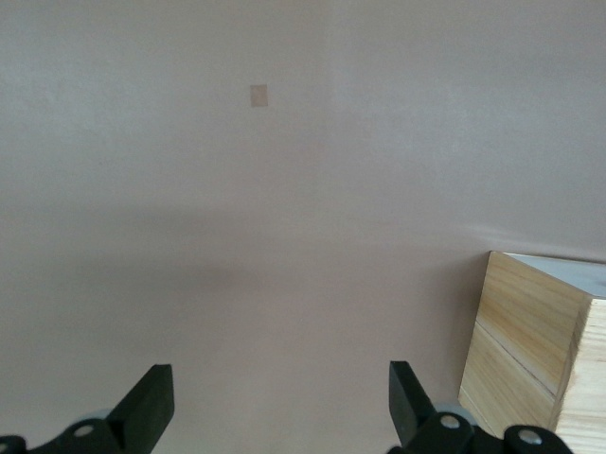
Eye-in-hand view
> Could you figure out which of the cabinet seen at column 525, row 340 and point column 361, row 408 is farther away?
point column 361, row 408
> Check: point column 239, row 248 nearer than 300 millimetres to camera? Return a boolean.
false
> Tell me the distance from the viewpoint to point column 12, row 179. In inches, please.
20.9
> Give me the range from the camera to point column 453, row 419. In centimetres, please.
10.3
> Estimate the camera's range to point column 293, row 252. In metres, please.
0.554
